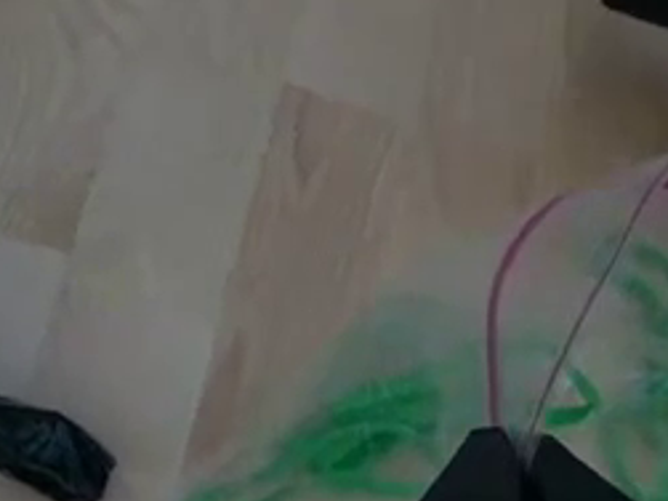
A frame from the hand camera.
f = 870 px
- camera to pixel (600, 209) longer than camera to pixel (11, 25)?
A: Yes
B: No
- A
- which is deeper pixel (459, 91) or pixel (182, 470)
A: pixel (459, 91)
B: pixel (182, 470)
- A
- 20 centimetres: is pixel (517, 147) farther than that from the camera?
A: Yes
B: No
- A
- Compute the depth of pixel (22, 430) in camera coordinates.
A: 21 centimetres
B: 41 centimetres
- A
- Depth reading at pixel (62, 126)?
A: 52 centimetres
B: 25 centimetres
C: 12 centimetres
D: 111 centimetres
- B
- Find the distance between pixel (22, 430) and pixel (182, 470).
A: 1 centimetre
B: 2 centimetres
C: 4 centimetres
- C
